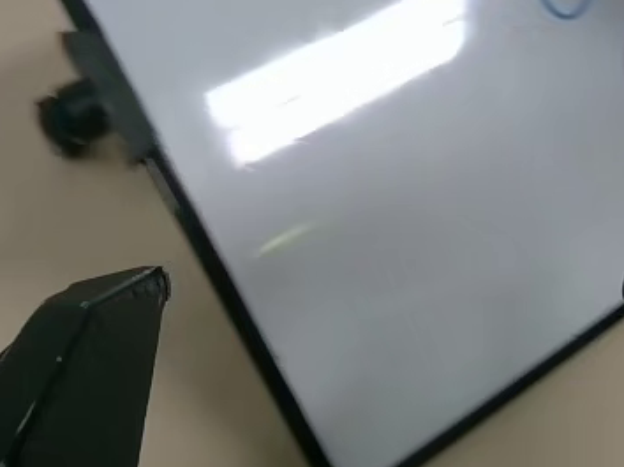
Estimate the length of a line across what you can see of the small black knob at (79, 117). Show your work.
True size ≈ 1.4 cm
Edge pixels: (44, 135), (101, 107)
Size in pixels = sqrt((101 - 44)^2 + (135 - 107)^2) = 64 px
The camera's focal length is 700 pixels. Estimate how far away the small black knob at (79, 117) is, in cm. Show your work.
Distance from the camera = focal length * true size / size in pixels = 700 * 1.4 / 64 = 15.3 cm
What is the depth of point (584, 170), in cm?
20.0
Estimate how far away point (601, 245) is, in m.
0.20
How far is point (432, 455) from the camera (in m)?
0.18
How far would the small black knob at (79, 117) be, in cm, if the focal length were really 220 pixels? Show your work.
Distance from the camera = focal length * true size / size in pixels = 220 * 1.4 / 64 = 4.8 cm
